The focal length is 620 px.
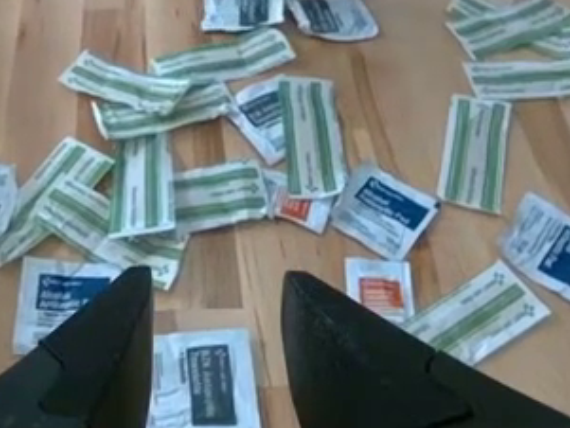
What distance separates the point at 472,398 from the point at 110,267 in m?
0.259

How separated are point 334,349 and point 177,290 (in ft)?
0.752

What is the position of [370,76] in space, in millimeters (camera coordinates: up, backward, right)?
(88, -406, 52)

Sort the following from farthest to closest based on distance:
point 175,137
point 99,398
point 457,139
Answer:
point 457,139, point 175,137, point 99,398

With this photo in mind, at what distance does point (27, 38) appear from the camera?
385 mm

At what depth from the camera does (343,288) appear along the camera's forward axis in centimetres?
32.0

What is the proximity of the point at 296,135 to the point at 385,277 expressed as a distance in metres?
0.099

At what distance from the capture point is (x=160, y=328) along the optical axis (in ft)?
0.957

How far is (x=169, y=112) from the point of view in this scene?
1.181ft

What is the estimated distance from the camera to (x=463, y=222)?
353 mm

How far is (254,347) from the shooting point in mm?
296

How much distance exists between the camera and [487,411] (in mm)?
66

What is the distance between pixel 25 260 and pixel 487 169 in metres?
0.263

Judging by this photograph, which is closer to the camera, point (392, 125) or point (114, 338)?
point (114, 338)

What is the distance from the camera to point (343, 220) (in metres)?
0.342

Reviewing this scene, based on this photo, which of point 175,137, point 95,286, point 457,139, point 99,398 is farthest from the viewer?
point 457,139

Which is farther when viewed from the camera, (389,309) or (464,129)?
(464,129)

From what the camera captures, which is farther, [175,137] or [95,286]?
[175,137]

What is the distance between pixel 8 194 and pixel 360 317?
10.92 inches

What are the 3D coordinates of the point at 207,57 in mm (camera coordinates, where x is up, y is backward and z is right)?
(102, -394, -51)

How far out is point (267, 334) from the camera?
0.300 meters

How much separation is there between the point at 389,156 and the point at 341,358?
30.0cm

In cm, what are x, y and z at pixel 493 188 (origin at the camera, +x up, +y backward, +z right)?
(1.5, -36.9, 11.4)
